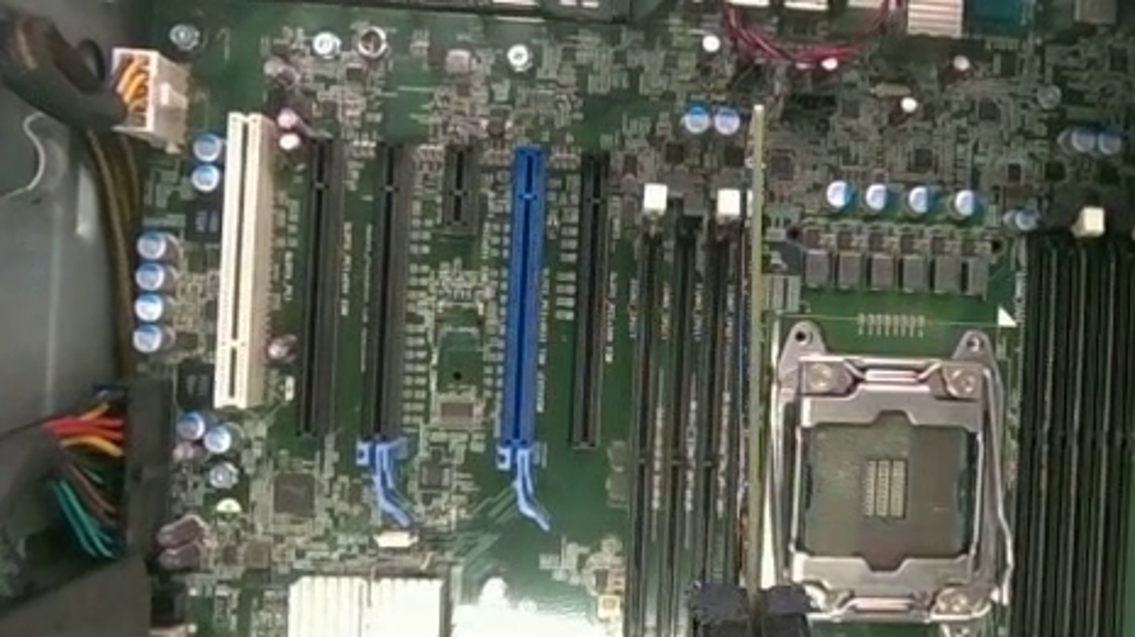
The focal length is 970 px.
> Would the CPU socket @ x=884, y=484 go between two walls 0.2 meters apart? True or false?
True
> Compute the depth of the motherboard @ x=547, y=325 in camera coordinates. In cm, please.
Around 30 centimeters.
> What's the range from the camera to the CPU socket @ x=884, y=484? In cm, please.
The depth is 31 centimeters.
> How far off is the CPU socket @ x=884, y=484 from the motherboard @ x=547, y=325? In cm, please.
Estimated: 12 centimeters.
